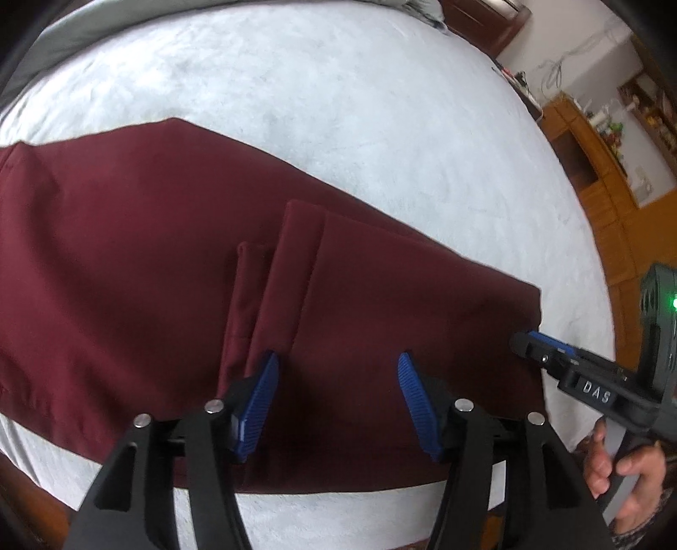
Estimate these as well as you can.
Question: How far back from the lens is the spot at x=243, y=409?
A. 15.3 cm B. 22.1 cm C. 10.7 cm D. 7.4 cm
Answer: D

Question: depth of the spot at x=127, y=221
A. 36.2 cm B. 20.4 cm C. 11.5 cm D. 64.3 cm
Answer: C

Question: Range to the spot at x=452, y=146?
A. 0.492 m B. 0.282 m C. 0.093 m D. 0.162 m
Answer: B

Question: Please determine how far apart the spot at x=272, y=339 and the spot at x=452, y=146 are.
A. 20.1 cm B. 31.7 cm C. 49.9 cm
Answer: B

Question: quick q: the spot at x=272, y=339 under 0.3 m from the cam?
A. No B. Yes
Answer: B

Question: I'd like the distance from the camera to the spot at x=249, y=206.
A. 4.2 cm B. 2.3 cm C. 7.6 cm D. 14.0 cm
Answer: D

